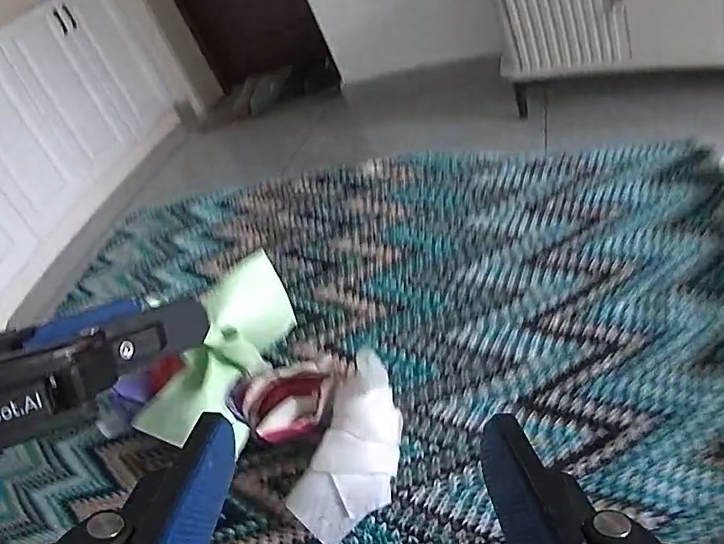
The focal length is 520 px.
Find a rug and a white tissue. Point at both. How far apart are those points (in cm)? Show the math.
Rug: at (597, 296), depth ~ 23.4 cm
White tissue: at (349, 476), depth ~ 20.2 cm
Gap in the image plane ~ 14.1 cm
Depth gap = 23.4 - 20.2 = 3.2 cm
Distance = sqrt(gap in the image plane**2 + depth gap**2) = sqrt(14.1**2 + 3.2**2) = 14.5 cm
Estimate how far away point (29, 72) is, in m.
1.670
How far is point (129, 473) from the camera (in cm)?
26.9
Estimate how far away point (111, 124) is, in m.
2.088
